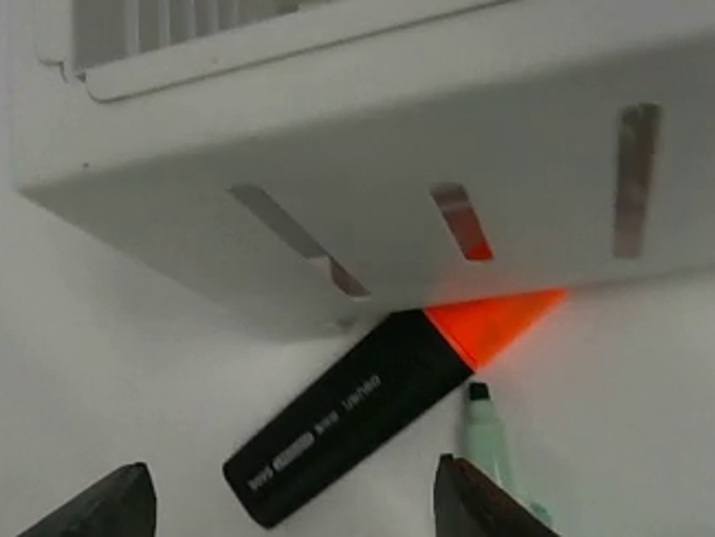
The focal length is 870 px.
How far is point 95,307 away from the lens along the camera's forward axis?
0.277m

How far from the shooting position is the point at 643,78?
124 millimetres

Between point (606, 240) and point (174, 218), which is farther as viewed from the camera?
point (606, 240)

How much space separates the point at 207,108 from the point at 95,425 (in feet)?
0.545

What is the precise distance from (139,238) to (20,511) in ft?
0.496

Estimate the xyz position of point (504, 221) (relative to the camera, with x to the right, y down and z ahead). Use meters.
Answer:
(0.028, -0.009, 0.171)

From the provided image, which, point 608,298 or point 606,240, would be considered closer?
point 606,240

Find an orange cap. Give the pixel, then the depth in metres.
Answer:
(491, 322), 0.228 metres

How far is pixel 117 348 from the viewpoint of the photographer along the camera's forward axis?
0.271m

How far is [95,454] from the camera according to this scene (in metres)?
0.264

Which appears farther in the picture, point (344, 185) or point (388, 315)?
point (388, 315)

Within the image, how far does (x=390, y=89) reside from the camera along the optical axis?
123mm

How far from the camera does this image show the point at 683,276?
0.758 feet

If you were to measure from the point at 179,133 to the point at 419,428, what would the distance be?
0.438ft

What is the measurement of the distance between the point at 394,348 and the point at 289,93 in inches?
4.57

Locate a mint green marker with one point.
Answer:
(496, 461)

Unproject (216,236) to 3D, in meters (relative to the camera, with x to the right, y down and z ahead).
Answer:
(-0.026, -0.006, 0.163)

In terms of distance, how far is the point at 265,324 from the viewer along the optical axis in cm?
23.0

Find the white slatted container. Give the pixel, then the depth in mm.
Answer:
(496, 82), 121 mm

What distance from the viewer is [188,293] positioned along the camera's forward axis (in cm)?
27.0
